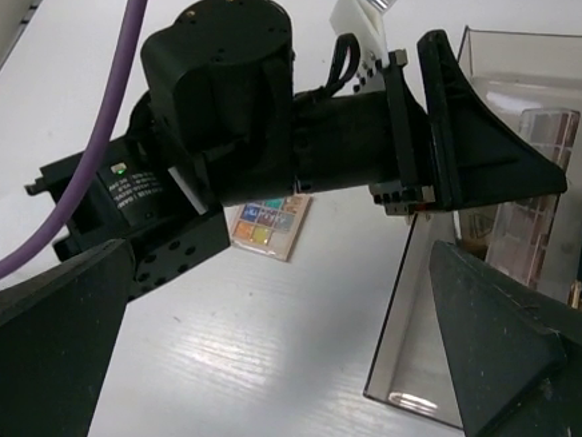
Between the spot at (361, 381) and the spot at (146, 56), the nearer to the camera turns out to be the spot at (146, 56).
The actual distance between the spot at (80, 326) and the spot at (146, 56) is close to 156 millimeters.
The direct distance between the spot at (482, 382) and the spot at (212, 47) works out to 181 millimeters.
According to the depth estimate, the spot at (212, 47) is 231 millimeters from the camera.
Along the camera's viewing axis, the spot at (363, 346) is 447 millimeters out.
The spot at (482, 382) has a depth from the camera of 110 millimeters.
